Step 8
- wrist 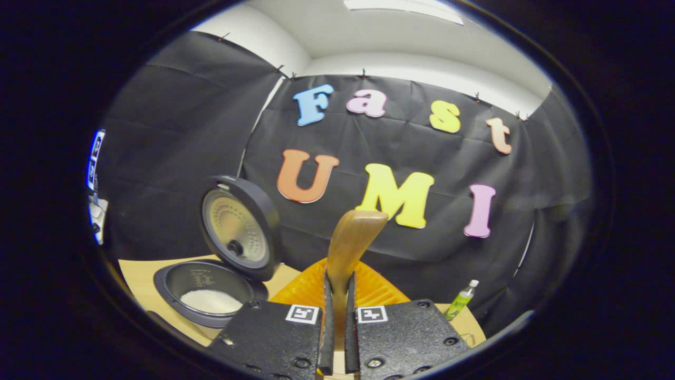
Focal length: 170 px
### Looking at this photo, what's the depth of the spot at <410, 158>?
Roughly 76.6 centimeters.

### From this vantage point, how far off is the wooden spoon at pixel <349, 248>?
Roughly 9.1 centimeters.

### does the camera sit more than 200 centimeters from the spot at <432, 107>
No.

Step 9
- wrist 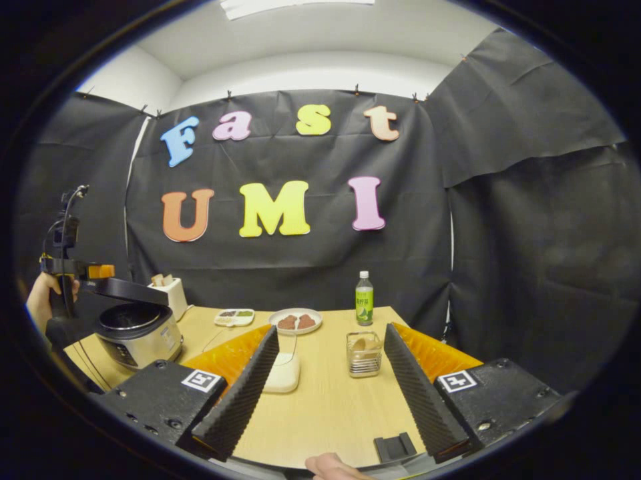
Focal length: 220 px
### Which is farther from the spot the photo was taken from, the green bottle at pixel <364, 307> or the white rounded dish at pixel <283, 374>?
The green bottle.

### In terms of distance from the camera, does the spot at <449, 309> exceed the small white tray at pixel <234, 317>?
Yes.

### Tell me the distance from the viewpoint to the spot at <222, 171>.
Roughly 98.3 centimeters.

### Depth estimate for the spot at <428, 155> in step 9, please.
Roughly 100.5 centimeters.

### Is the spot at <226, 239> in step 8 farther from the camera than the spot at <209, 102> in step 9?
No.

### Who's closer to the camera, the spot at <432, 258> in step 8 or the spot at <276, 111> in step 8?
The spot at <432, 258> in step 8.

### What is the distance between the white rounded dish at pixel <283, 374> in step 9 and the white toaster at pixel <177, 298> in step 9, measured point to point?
Roughly 62.2 centimeters.

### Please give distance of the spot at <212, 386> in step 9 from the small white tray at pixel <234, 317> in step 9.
Roughly 81.1 centimeters.

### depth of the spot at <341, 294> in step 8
Roughly 9.4 centimeters.

